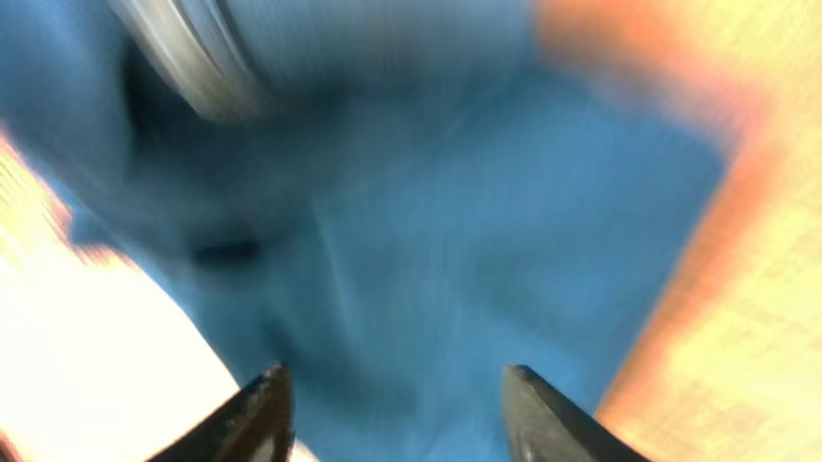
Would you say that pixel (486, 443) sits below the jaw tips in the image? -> Yes.
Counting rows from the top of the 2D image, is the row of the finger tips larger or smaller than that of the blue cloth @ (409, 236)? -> The row number is larger for the finger tips.
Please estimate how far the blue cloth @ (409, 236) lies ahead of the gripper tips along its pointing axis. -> Looks like 0.083 meters.
